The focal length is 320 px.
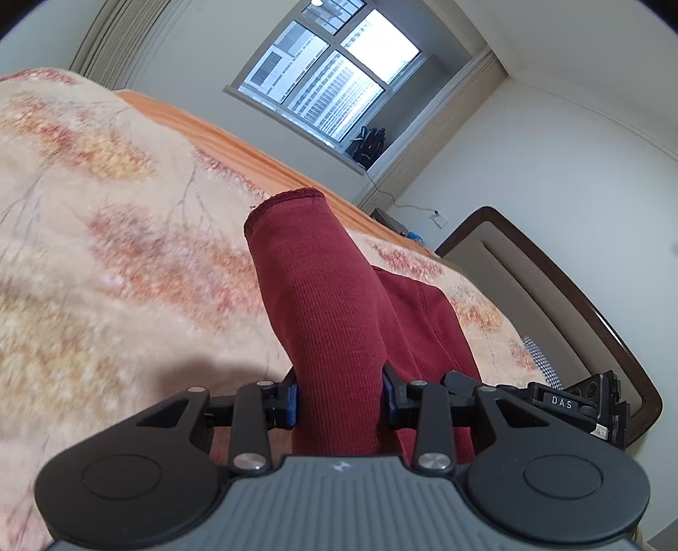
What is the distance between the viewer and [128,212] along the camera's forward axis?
0.284 metres

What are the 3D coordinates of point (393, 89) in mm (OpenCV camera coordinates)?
(548, -2269, 2942)

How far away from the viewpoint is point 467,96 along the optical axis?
2.442 metres

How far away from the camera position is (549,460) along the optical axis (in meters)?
0.051

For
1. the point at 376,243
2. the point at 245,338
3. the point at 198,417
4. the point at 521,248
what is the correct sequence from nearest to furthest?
the point at 198,417 → the point at 245,338 → the point at 376,243 → the point at 521,248

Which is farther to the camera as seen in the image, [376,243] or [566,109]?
[566,109]

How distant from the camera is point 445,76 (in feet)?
9.242

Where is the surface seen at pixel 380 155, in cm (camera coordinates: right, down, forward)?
(37.2, -143.6, 304.5)

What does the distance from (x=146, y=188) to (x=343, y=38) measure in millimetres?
3279

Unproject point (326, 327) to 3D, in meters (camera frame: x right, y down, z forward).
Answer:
(-0.007, 0.013, 0.123)

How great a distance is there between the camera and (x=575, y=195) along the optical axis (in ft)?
5.498

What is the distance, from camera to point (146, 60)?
1454 mm

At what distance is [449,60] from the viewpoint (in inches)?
102.31

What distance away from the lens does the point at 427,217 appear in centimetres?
268.2

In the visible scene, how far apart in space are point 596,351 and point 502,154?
1.775 metres

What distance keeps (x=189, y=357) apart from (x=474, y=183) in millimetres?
2654

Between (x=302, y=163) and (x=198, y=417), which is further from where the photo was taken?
(x=302, y=163)

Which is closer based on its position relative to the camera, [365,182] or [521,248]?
[521,248]

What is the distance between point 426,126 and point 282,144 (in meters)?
1.323

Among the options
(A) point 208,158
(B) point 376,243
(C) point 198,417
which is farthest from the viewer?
(B) point 376,243

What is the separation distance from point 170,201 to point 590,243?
2152 millimetres

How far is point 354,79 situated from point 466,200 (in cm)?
179.6

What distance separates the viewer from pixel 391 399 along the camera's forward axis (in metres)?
0.107
